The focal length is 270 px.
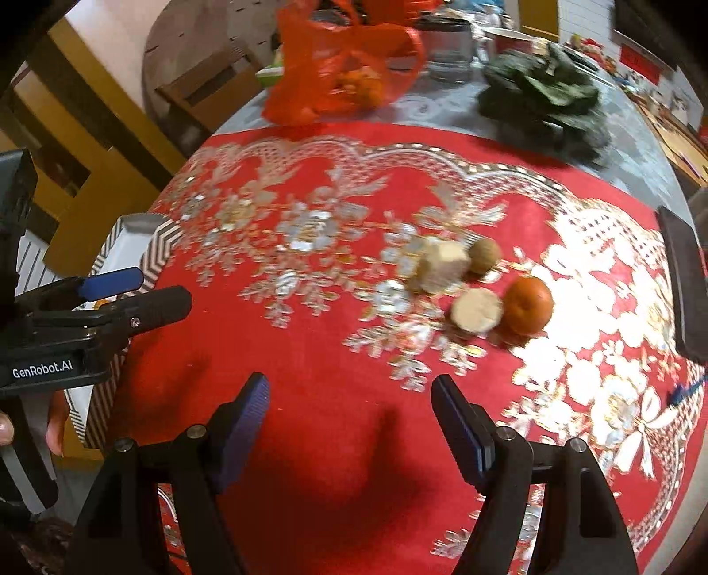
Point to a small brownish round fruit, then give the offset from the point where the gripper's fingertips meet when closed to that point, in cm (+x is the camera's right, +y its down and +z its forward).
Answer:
[485,257], offset (8.5, -6.7, 2.6)

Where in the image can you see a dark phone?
[684,279]

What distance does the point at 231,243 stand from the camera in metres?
0.255

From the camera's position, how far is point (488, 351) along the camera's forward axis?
152 mm

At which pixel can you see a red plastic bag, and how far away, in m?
[345,75], 0.311 m

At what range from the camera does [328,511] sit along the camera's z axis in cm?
14.0

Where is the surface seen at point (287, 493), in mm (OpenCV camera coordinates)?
(-43, 130, 151)

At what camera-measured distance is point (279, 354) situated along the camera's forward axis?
19.2cm

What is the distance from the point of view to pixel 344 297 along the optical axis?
19.5 cm

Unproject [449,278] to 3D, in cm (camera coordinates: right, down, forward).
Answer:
(6.4, -1.7, 16.6)

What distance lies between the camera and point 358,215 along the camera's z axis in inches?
8.67

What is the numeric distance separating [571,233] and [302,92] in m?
0.334

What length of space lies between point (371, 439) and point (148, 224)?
1.360 feet

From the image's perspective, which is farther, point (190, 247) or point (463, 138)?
point (190, 247)

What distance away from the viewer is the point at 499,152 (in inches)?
8.19

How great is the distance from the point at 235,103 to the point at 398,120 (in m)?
0.758

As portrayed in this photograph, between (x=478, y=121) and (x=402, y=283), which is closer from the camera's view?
(x=402, y=283)

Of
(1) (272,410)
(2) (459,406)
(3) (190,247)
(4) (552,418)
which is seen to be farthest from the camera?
(3) (190,247)

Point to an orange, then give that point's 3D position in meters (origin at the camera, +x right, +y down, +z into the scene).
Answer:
[528,305], at (0.099, 0.000, 0.128)

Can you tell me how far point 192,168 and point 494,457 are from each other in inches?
21.00

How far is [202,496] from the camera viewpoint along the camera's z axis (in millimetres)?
46
